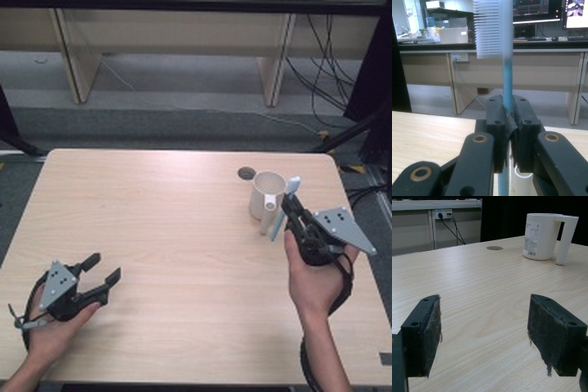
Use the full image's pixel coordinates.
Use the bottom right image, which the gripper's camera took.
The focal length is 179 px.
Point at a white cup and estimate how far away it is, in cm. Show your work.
Location: (542, 235)
Edge pixels: (525, 235), (571, 241)
Span in pixels = √((571 - 525)² + (241 - 235)²) = 46 px
Actual span ≈ 9.8 cm
Distance from the camera = focal length · actual span / span in pixels = 179 · 9.8 / 46 = 38.1 cm
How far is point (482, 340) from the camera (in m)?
0.186
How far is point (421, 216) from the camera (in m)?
1.491
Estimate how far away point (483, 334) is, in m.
0.194
